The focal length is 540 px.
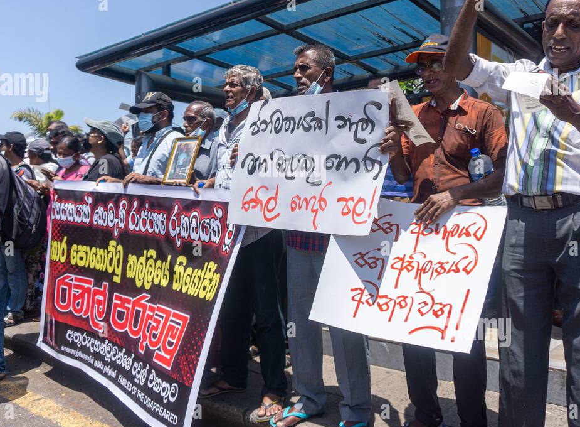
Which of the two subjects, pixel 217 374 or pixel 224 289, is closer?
pixel 224 289

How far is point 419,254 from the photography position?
2503mm

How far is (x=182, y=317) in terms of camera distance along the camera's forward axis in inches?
126

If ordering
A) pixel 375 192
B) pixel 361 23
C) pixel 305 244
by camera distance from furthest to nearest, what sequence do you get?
1. pixel 361 23
2. pixel 305 244
3. pixel 375 192

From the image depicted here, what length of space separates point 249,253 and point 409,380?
123 centimetres

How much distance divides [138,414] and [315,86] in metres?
2.21

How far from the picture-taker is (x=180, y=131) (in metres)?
4.73

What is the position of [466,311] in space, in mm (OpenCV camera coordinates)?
(748, 414, 2283)

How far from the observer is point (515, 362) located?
7.50 feet

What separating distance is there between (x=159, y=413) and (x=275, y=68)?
6.02 meters

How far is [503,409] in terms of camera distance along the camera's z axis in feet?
7.70

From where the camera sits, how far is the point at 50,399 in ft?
13.4

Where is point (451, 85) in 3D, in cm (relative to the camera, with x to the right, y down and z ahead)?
(83, -65, 273)

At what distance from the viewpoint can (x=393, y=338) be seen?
2.41 m

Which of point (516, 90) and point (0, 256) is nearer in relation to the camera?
point (516, 90)

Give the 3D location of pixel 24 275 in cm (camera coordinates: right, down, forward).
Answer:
(-280, 65, 570)

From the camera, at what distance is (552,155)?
215 centimetres

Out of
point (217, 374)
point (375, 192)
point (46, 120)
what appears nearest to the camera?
point (375, 192)

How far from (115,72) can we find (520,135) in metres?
7.13

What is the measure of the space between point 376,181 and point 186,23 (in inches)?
184

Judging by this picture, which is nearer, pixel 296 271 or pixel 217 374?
pixel 296 271

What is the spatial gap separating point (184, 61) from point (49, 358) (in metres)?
4.70

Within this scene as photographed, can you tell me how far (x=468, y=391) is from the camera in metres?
2.70
